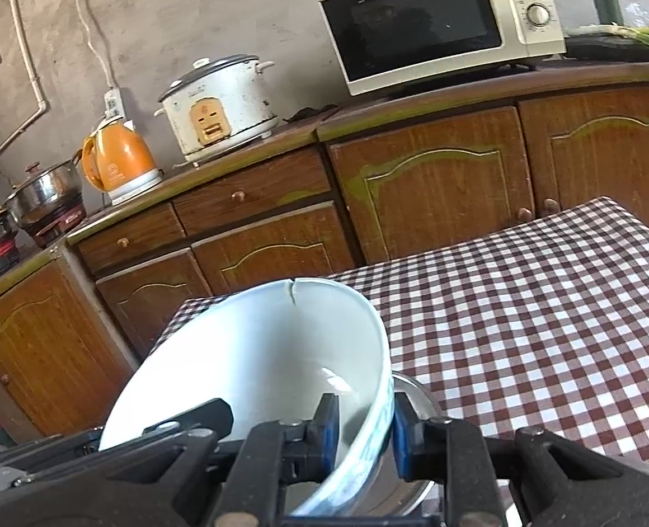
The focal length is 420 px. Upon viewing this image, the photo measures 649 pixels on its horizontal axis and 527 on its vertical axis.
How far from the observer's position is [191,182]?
89.1 centimetres

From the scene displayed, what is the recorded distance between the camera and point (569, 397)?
0.343 m

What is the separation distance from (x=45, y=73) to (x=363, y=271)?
1584 millimetres

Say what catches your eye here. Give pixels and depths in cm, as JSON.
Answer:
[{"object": "orange kettle", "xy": [118, 161], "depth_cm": 103.3}, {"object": "wooden cabinets", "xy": [412, 189], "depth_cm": 79.8}, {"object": "rice cooker", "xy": [220, 106], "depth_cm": 91.6}, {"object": "microwave", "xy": [441, 19], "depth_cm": 69.8}]

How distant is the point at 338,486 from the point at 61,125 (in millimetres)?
1827

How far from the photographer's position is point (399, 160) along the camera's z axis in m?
0.778

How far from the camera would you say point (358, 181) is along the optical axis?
2.673 ft

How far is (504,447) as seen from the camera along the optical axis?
8.2cm

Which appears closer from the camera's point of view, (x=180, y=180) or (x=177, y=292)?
(x=180, y=180)

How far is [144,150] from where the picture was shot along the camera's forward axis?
108.2cm

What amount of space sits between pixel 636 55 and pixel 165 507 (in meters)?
0.947

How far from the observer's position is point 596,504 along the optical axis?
1.93 inches

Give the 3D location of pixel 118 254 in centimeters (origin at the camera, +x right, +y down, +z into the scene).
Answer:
(-55.3, -3.5, 102.5)

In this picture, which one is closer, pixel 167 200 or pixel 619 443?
pixel 619 443

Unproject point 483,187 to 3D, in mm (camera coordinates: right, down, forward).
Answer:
(306, -152, 762)

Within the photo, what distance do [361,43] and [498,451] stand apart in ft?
2.735

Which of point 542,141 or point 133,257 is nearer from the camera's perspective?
point 542,141

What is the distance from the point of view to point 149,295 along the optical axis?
1.058 metres
